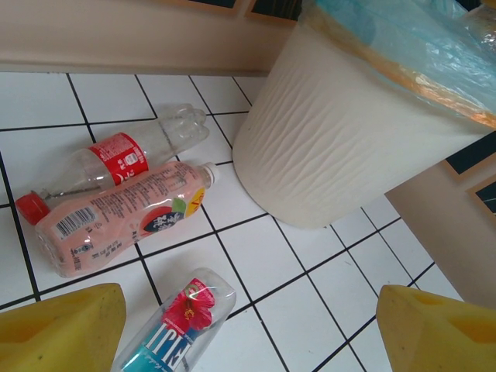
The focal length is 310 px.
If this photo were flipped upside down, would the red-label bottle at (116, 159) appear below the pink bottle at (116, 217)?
Yes.
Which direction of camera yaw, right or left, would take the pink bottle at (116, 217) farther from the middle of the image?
Right.
